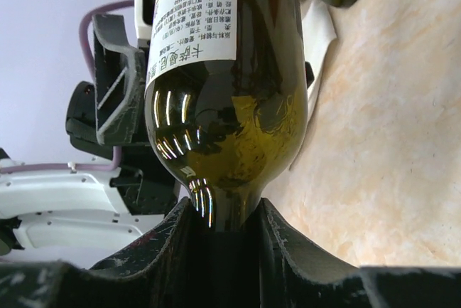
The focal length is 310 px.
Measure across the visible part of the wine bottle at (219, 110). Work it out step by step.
Actual size: about 6.7 cm
Opposite edges: (145, 110), (306, 110)
Size in pixels = 306 - 145 = 161 px
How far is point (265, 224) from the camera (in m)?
0.107
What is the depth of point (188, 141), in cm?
11.7
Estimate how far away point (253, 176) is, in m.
0.123
